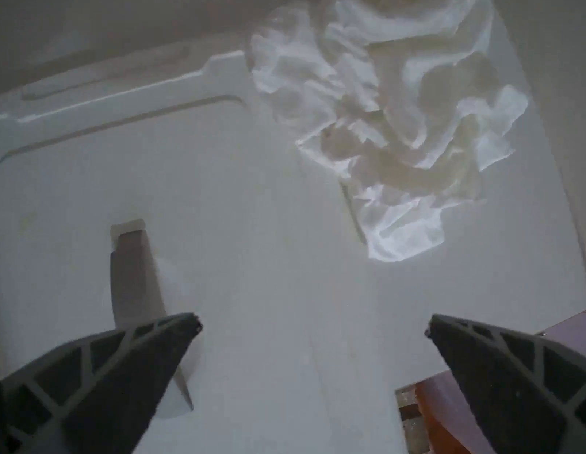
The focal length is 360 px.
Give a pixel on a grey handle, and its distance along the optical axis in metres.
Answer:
(130, 277), 0.237 metres

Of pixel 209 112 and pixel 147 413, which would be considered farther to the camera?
pixel 209 112

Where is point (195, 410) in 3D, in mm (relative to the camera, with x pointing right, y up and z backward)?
(-70, -129, -244)

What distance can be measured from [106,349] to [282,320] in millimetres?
177

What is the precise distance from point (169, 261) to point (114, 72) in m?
0.154

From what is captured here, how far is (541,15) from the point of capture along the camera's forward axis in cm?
25.6

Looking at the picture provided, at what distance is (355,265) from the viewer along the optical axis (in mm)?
260

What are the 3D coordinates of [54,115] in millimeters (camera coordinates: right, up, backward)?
(-185, 85, -259)

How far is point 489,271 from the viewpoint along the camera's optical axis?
0.902 feet

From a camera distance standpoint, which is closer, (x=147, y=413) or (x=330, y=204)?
(x=147, y=413)

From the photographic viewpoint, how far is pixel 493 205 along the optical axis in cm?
28.1

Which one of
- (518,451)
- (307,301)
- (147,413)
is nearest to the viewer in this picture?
(518,451)

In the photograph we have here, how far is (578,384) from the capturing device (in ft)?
0.202

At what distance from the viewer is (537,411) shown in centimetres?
6.1

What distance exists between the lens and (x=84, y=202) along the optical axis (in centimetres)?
25.4

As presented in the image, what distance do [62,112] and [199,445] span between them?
0.267 metres

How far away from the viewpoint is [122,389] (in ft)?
0.251

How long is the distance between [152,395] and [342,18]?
0.795 ft
